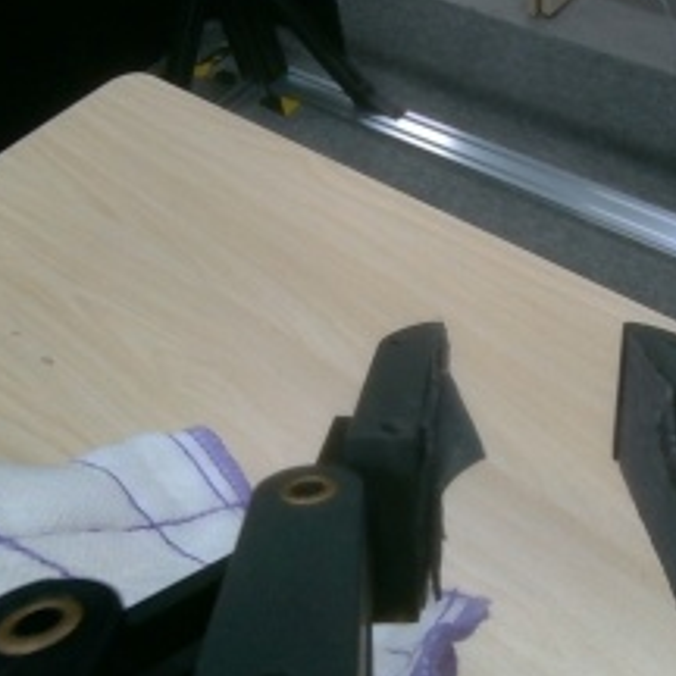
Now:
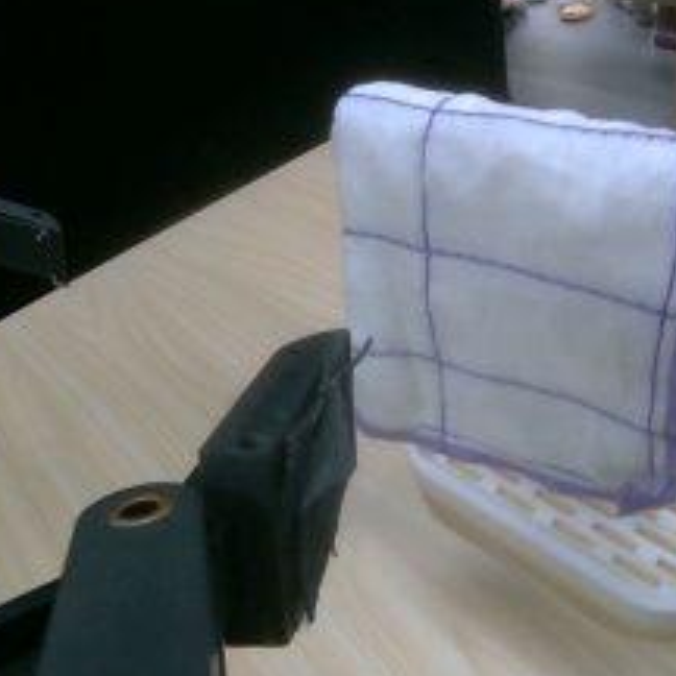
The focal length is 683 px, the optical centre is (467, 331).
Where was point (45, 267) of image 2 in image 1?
moved
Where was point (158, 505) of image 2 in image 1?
on the gripper
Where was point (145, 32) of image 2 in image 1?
out of view
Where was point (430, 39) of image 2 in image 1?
out of view
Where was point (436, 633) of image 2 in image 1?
out of view
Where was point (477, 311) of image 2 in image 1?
out of view
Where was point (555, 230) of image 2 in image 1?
out of view
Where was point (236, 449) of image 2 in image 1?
on the gripper
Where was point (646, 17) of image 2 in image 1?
out of view
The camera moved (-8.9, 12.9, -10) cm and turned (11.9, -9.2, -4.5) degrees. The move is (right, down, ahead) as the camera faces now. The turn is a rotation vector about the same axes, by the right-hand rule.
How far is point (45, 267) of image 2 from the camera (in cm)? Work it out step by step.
In image 1: it moved, so can't triangulate
Depth by eye ≈ 25.2 cm
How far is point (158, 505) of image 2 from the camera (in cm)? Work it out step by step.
In image 1: it moves with the camera, so can't triangulate
Depth by eye ≈ 6.6 cm
